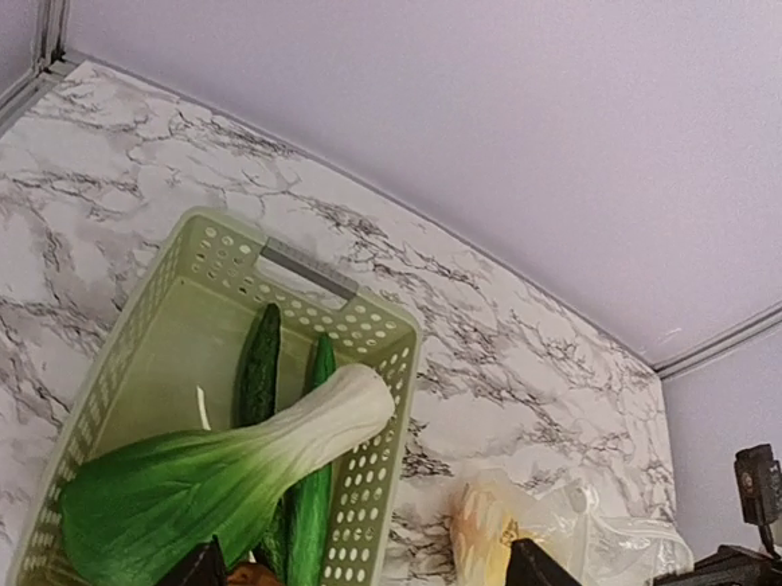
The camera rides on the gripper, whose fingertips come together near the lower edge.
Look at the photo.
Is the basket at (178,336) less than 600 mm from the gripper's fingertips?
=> yes
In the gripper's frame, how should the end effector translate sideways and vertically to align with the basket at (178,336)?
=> left 150 mm, down 62 mm
